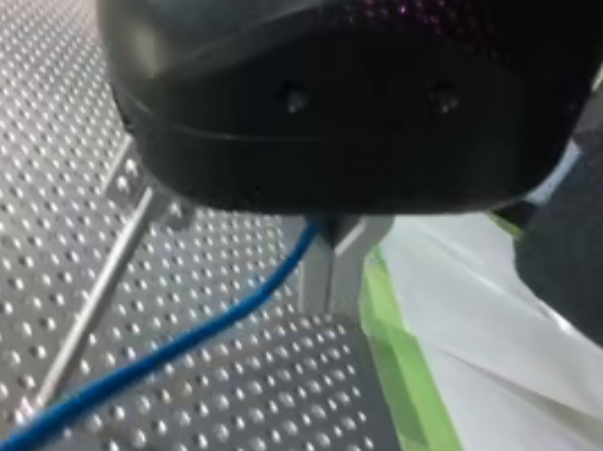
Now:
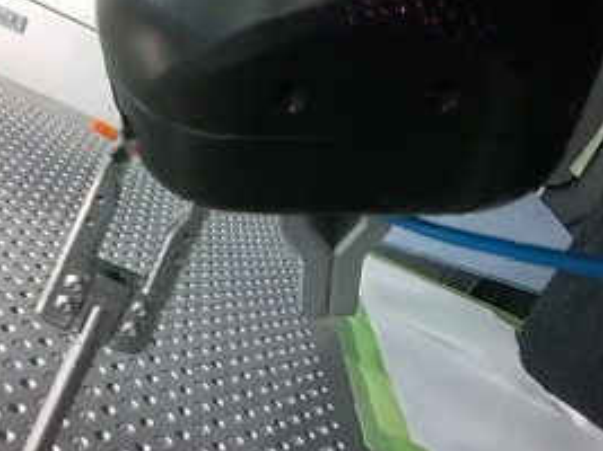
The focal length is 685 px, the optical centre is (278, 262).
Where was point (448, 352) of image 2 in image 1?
[447, 256]
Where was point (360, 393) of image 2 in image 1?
[362, 286]
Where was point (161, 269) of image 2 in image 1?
hidden
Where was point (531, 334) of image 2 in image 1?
[528, 245]
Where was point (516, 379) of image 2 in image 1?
[509, 286]
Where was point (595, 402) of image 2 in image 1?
[580, 310]
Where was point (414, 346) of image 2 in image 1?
[415, 248]
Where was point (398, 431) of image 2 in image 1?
[393, 321]
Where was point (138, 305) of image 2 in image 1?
hidden
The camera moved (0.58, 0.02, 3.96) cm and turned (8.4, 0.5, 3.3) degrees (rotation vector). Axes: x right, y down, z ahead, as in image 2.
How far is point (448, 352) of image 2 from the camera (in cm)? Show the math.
Same point in image 1: (447, 256)
Lens distortion: small
Corrected for the turn = (447, 256) rotated by (-8.4, -0.5, -3.3) degrees = (444, 347)
Parallax in y = 347 - 352 = -5 px, too small to triangulate
Depth by eye ~ 69.2 cm
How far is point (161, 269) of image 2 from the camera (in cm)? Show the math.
Same point in image 1: hidden, so can't triangulate
Depth by eye ~ 19.2 cm
